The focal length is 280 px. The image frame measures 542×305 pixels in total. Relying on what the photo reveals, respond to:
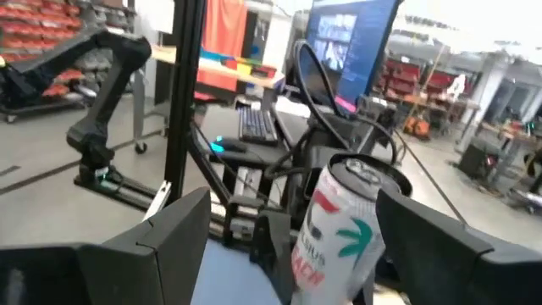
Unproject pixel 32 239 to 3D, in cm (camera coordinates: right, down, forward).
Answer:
(-132.5, 46.6, 148.4)

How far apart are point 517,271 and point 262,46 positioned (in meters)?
4.759

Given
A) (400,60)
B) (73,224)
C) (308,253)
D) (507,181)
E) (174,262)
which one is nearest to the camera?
(174,262)

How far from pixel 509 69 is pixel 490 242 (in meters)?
6.096

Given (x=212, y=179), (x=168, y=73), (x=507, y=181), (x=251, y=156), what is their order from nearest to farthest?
(x=212, y=179) < (x=251, y=156) < (x=168, y=73) < (x=507, y=181)

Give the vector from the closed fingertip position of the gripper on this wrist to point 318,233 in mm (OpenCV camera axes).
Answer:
(16, 31, 63)

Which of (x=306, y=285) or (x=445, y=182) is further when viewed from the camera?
(x=445, y=182)

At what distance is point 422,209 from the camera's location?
3.31 inches

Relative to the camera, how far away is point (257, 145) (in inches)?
41.14

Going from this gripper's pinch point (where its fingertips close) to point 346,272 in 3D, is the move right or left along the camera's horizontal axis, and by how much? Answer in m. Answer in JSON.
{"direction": "right", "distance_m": 0.034}

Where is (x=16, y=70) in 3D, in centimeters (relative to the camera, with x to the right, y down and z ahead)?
(-47.3, -15.2, 49.7)

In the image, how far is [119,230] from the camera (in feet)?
5.538

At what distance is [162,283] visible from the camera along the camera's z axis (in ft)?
0.218

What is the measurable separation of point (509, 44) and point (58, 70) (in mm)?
6058

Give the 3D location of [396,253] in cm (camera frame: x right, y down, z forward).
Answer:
(4.2, 3.4, 9.4)

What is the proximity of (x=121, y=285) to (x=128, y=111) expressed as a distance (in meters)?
4.058

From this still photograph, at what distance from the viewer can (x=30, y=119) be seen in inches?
108.63

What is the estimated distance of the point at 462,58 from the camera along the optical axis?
4867 millimetres

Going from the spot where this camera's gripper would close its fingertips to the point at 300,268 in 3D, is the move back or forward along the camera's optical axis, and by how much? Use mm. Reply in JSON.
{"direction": "forward", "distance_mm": 80}

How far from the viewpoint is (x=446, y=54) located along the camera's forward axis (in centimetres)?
494.1

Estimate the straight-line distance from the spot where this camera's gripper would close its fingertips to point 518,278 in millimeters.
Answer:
67

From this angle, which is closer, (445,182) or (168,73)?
(168,73)

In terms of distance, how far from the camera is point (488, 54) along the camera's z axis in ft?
15.384

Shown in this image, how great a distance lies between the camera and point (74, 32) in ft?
9.678

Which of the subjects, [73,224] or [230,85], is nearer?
[73,224]

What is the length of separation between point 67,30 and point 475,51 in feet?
19.648

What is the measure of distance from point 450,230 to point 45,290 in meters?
0.084
